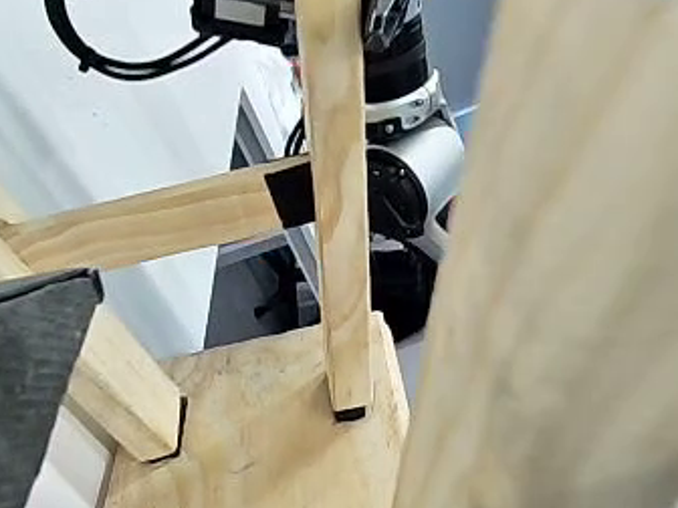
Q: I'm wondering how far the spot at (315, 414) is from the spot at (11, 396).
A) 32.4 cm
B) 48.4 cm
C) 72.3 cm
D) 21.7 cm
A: D)
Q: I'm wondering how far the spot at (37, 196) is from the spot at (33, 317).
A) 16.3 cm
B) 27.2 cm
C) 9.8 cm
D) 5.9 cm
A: B)
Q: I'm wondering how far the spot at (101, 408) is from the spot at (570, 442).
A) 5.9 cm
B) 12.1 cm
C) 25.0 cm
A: C)
